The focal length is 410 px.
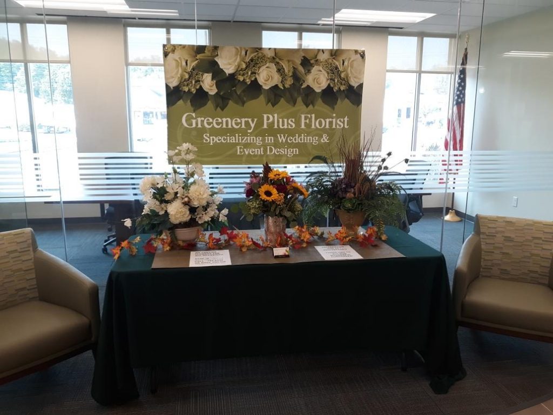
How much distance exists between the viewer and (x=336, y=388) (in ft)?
7.98

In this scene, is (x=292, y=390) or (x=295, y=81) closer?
(x=292, y=390)

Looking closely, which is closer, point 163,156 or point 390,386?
point 390,386

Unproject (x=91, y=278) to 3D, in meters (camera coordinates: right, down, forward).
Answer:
(-1.85, 0.70, 4.11)

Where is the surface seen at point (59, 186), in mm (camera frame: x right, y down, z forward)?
(-1997, -191, 3775)

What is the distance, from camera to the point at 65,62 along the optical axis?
11.9 ft

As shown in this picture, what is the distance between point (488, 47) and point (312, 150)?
7.39 ft

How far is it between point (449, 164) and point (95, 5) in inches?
149

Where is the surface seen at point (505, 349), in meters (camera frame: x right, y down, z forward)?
(1.60, 0.99, 2.87)

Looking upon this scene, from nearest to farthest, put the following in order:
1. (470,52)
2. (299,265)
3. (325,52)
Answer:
1. (299,265)
2. (325,52)
3. (470,52)

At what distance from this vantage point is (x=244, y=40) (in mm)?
3977

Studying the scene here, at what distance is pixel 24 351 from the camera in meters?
2.10

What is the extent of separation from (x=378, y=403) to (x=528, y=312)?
1.08m

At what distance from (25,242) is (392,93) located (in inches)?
136

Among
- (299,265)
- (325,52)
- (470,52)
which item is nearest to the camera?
(299,265)

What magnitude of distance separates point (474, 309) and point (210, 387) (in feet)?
5.59

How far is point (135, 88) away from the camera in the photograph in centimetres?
375

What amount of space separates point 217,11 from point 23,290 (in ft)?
9.70

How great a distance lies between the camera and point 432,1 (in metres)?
4.03

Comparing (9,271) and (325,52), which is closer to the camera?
(9,271)

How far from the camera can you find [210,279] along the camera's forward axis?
7.28 ft

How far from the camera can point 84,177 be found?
3830mm

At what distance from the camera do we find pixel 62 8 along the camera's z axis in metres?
3.56
